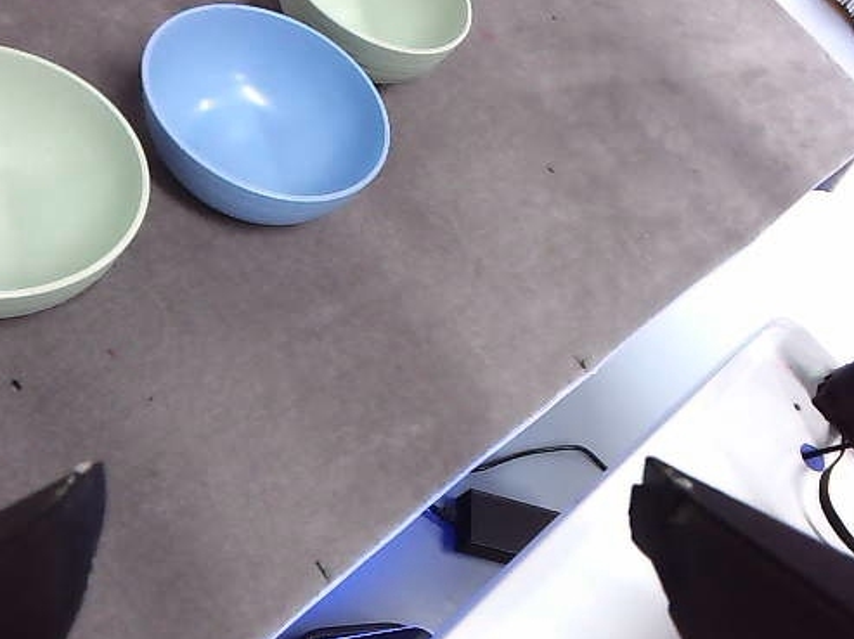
### Width of the blue bowl located at 260,109 please. Give it in cm. Leave out the unit.
13.8

### Find the distance between the blue bowl located at 260,109 and the camera. Give it in cm. Leave out the unit.
47.8

